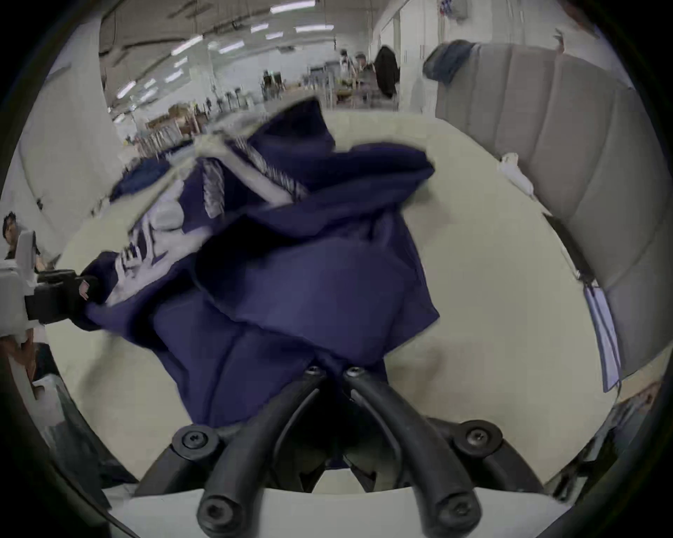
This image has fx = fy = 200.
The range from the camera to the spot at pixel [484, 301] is 150 mm.
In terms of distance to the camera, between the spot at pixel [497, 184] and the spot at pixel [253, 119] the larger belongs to the spot at pixel [253, 119].
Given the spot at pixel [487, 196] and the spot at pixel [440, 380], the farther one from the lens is the spot at pixel [487, 196].
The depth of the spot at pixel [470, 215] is 221 mm.
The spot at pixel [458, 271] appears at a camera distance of 171 mm.
